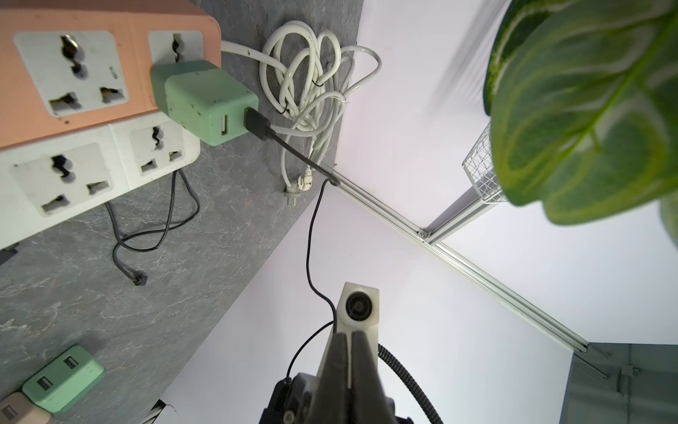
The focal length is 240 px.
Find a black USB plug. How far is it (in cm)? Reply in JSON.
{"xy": [257, 123], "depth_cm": 15.1}
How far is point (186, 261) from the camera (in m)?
0.321
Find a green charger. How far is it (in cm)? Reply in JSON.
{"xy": [205, 99], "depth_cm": 13.2}
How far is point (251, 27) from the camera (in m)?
0.214
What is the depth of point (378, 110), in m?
0.555
